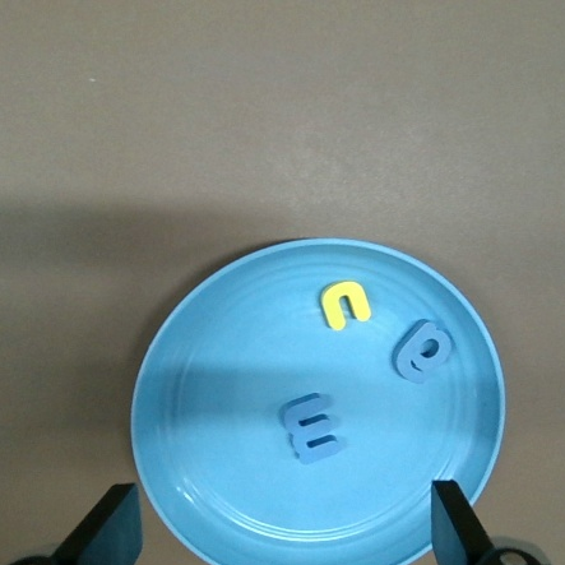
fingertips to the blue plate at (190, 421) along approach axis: 10 centimeters.
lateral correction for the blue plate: Left.
